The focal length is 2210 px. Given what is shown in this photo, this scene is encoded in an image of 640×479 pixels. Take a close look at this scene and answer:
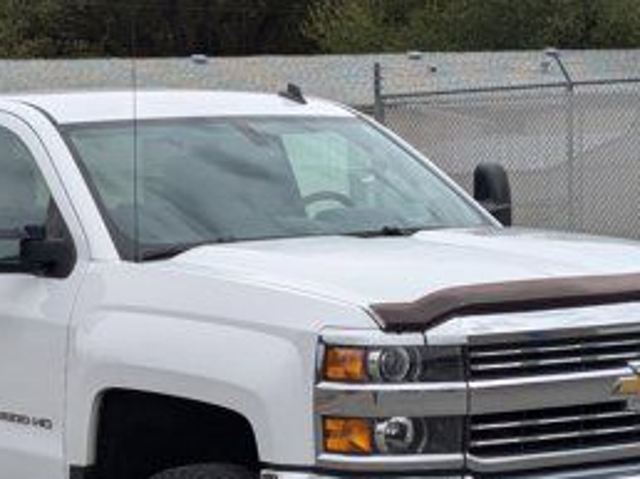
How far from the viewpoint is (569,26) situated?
52.1 meters

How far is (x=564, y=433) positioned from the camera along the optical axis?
6648mm

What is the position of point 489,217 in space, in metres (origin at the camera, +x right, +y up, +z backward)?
(0.65, 0.08, -8.56)

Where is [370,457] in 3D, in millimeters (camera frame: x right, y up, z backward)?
(148, -634, -6422)

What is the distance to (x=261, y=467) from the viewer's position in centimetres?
659

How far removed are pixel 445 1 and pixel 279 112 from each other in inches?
1793

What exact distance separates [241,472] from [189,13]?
168 ft

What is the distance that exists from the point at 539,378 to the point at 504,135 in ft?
49.6

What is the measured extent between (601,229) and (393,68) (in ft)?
70.7

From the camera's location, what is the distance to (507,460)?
6.52m

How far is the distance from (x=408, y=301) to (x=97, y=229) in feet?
4.58

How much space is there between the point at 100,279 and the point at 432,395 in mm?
1427

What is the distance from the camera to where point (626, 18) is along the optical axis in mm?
51259

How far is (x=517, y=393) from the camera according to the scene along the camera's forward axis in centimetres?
649

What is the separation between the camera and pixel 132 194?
25.3ft

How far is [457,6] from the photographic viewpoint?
52.6 m

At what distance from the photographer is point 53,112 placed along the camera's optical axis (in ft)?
26.4

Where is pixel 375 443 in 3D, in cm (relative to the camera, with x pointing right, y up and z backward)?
(16, -59, -643)
